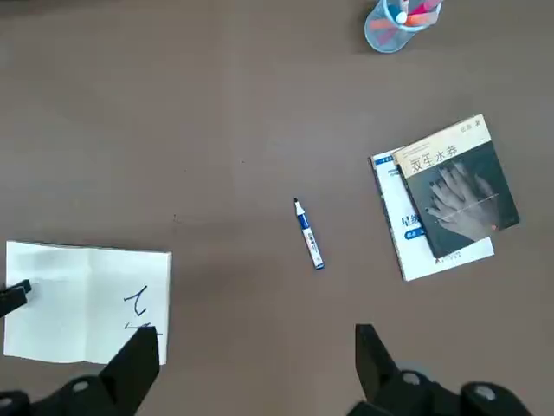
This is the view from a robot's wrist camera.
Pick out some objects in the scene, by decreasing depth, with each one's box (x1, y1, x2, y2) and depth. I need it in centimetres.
white and blue book: [369, 149, 494, 281], 61.5 cm
blue and white marker: [294, 198, 325, 270], 60.8 cm
open white notebook: [3, 241, 171, 364], 59.9 cm
dark book with hands: [394, 114, 519, 258], 58.9 cm
clear blue pen cup: [364, 0, 441, 53], 54.9 cm
colored marker: [370, 12, 438, 30], 49.5 cm
colored marker: [388, 4, 408, 24], 48.7 cm

